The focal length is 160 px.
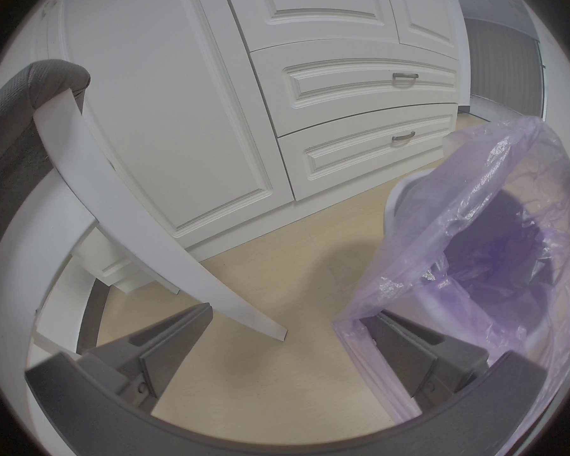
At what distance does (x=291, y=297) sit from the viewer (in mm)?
354

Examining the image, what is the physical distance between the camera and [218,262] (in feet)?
1.58

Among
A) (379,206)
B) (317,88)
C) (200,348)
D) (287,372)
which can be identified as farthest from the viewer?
(379,206)

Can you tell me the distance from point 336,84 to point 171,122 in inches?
13.70

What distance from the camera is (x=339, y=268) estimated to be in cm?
36.9

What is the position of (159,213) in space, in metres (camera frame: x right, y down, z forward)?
(-0.312, -0.037, 0.344)

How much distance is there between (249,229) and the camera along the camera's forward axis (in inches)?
18.85

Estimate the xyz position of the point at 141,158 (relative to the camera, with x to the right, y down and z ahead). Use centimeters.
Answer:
(-30.0, -14.4, 25.5)

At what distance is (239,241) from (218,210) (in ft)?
0.44

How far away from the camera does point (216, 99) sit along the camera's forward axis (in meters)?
0.24

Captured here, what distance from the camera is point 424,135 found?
0.42 meters

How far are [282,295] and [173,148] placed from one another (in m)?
0.40

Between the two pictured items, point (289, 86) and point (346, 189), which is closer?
point (289, 86)

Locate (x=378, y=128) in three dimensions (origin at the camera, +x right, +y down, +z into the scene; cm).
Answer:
(25.6, -27.2, 36.8)

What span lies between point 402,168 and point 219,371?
2.666 feet

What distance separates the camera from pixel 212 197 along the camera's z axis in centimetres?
36.9

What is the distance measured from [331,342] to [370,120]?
0.52 metres

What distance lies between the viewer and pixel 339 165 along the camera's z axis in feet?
1.37

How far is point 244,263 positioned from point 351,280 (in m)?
0.29

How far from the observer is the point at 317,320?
12.00 inches

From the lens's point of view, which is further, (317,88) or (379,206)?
(379,206)

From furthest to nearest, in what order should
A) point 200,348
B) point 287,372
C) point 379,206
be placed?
point 379,206 → point 200,348 → point 287,372
